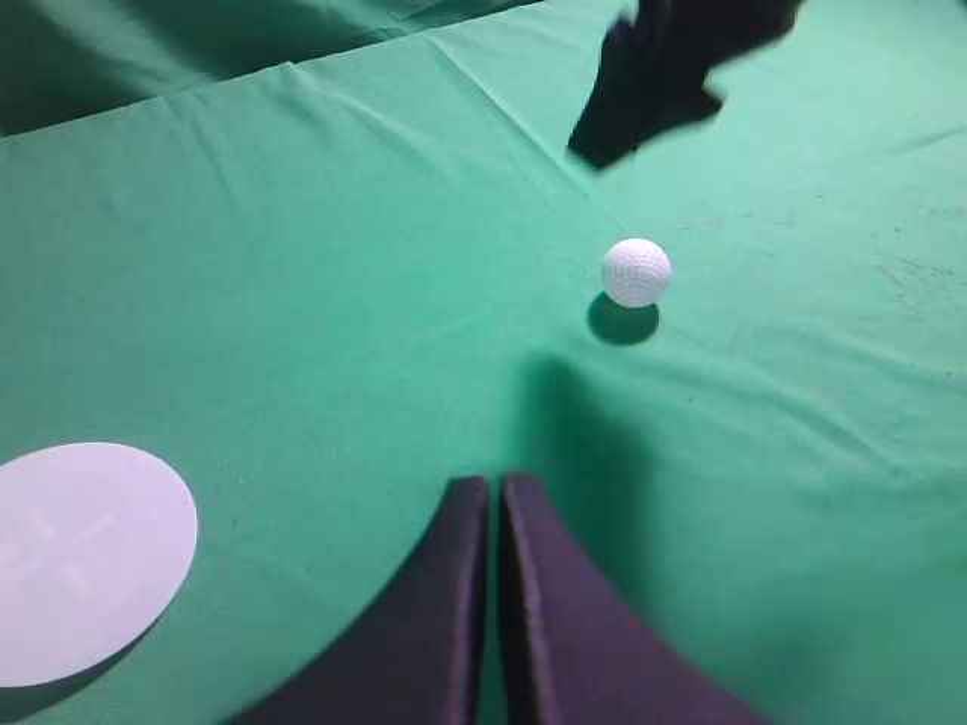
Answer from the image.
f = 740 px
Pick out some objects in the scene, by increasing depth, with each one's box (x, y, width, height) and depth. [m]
1. white round plate: [0, 443, 198, 244], 0.343 m
2. white golf ball: [601, 239, 71, 69], 0.416 m

